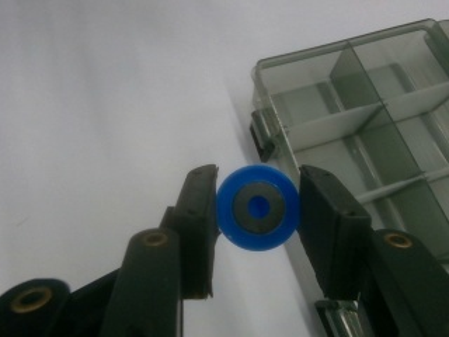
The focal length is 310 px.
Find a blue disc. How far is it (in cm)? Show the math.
Location: (257, 177)
Edges: (258, 166), (258, 250)
Size in pixels = 250 - 166 = 84 px
Real size ≈ 2.4 cm
Distance from the camera = focal length * real size / size in pixels = 310 * 2.4 / 84 = 8.9 cm
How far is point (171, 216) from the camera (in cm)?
7.2
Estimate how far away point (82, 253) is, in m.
0.185
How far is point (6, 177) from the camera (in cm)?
20.0
